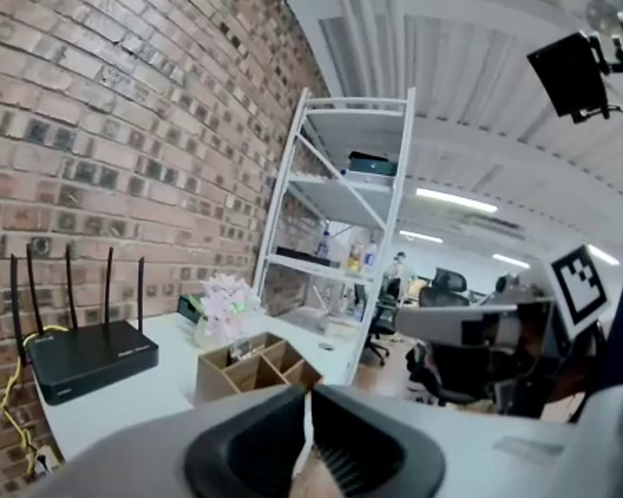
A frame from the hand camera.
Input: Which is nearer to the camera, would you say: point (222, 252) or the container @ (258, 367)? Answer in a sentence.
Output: In this photo, of point (222, 252) and the container @ (258, 367), the one closer to the camera is the container @ (258, 367).
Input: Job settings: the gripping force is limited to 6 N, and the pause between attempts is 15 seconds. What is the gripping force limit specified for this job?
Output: 6 N
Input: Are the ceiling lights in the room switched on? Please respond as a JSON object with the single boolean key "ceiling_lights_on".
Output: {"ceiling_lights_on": true}
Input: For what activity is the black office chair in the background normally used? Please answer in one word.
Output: Sitting
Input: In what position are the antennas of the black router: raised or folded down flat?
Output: Raised upright
